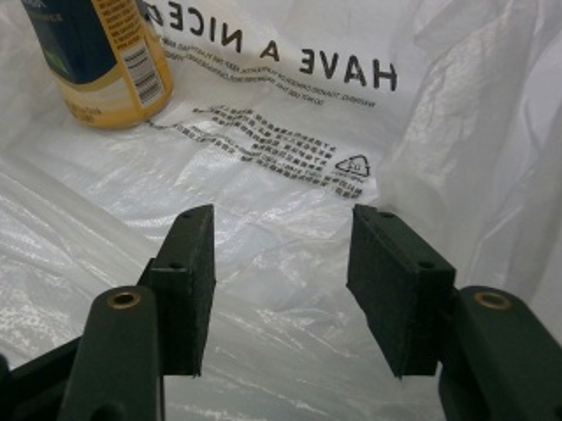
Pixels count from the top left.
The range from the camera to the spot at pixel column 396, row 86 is 19.2 cm.
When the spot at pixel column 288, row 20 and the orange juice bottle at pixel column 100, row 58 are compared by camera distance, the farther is the spot at pixel column 288, row 20.
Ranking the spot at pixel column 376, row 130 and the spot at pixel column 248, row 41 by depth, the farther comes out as the spot at pixel column 248, row 41.
